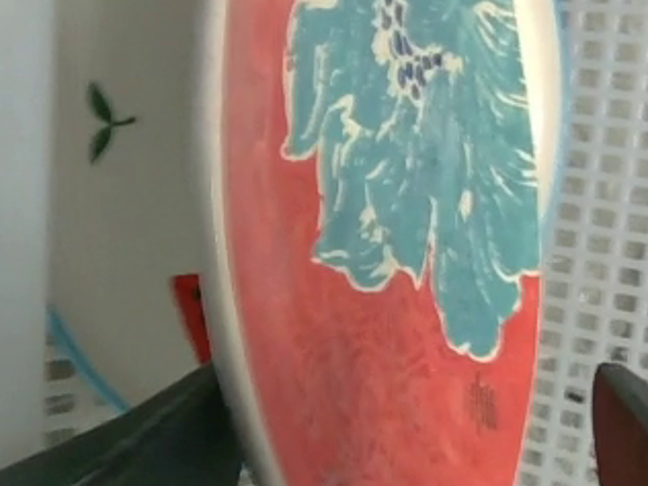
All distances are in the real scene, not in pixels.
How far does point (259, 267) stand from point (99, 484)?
42 millimetres

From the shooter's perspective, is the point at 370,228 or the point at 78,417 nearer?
the point at 370,228

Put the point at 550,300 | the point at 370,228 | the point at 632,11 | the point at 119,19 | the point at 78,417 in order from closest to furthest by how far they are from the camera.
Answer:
the point at 370,228 < the point at 119,19 < the point at 78,417 < the point at 632,11 < the point at 550,300

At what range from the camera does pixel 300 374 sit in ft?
0.416

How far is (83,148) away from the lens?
0.644 feet

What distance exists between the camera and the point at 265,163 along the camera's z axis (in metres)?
0.122

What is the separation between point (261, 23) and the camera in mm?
112

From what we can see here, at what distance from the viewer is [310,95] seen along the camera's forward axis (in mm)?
129

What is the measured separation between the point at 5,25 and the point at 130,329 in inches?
4.81

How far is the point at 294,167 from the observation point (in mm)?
128

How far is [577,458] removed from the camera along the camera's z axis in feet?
0.982

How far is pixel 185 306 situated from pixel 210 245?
0.102 meters

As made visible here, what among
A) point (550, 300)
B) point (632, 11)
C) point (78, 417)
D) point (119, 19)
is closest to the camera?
point (119, 19)

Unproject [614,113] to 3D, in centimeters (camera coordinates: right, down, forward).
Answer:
(10.8, -4.9, 29.0)

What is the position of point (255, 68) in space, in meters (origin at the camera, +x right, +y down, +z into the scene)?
(-0.009, -0.024, 0.116)

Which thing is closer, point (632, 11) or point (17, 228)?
point (17, 228)

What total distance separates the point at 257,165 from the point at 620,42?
0.696ft

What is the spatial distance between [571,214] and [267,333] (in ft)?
0.671

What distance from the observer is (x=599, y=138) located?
0.292 metres

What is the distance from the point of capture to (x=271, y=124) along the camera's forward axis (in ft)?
0.401

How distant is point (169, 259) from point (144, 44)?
0.055 m

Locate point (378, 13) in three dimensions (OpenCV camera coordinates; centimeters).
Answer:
(1.0, -3.9, 13.8)

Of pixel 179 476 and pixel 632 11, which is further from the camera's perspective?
pixel 632 11
